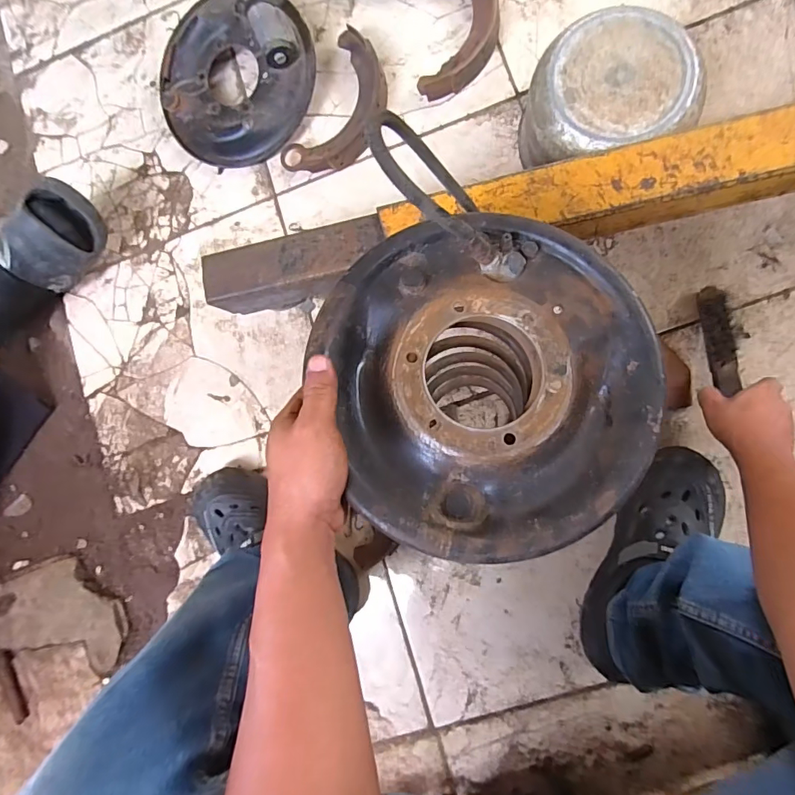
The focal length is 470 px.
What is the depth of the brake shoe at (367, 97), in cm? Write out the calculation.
Edge pixels: (358, 31), (288, 171)
Actual size across the line of sight ≈ 24.0 cm
Size in pixels = sqrt((358 - 288)^2 + (171 - 31)^2) = 157 px
Depth = focal length * actual size / size in pixels = 470 * 24.0 / 157 = 71.8 cm
